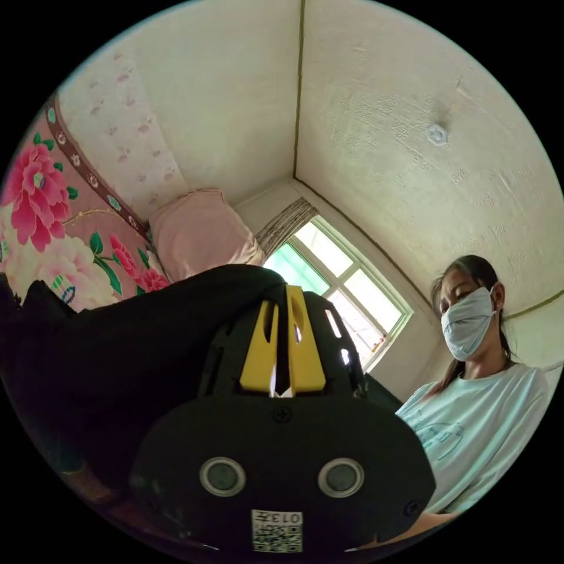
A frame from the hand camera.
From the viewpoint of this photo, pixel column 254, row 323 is eighty-nine millimetres away.
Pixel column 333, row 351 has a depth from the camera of seventy-five millimetres.
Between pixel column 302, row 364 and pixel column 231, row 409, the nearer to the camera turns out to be pixel column 231, row 409.
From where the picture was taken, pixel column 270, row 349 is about seventy-six millimetres away.
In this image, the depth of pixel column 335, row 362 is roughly seventy millimetres.
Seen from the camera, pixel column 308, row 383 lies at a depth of sixty-two millimetres.
